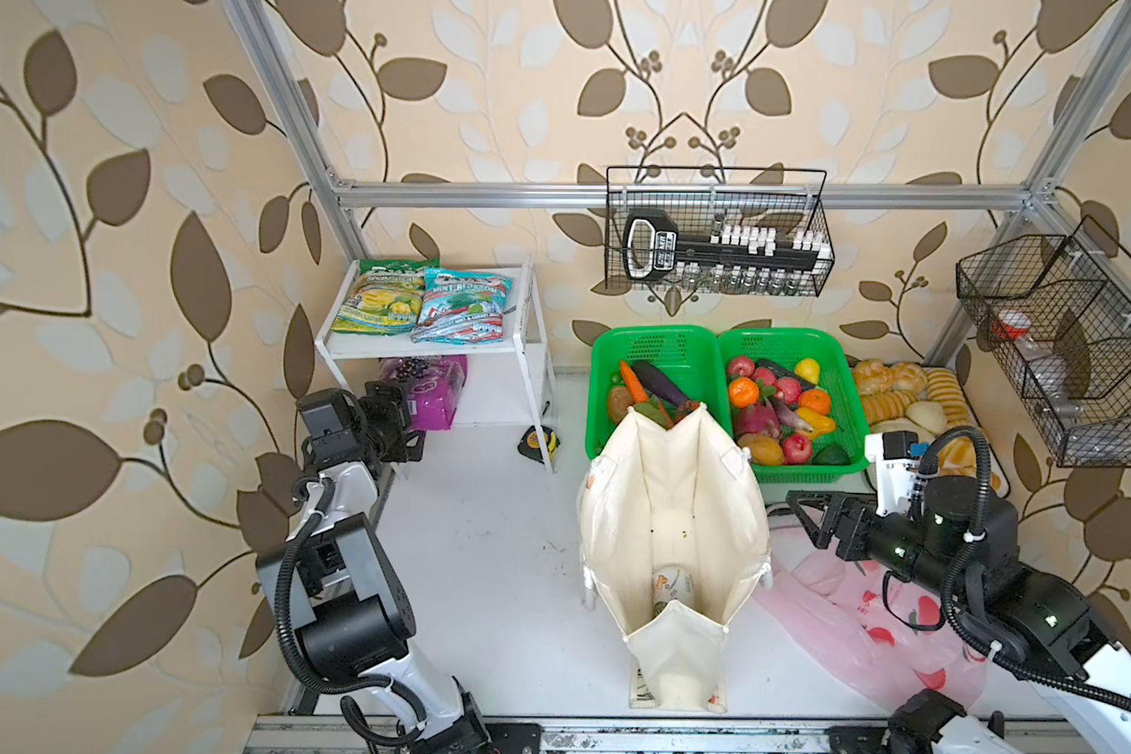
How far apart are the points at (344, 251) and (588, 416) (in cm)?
54.1
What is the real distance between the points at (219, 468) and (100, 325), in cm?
22.3
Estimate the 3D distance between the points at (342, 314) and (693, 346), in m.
0.658
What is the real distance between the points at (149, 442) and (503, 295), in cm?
46.9
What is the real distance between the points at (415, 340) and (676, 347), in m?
0.588
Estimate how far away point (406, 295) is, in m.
0.835
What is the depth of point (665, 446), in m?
0.788
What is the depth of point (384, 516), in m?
1.010
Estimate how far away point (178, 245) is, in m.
0.645
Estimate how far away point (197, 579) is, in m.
0.676
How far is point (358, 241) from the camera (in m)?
1.004
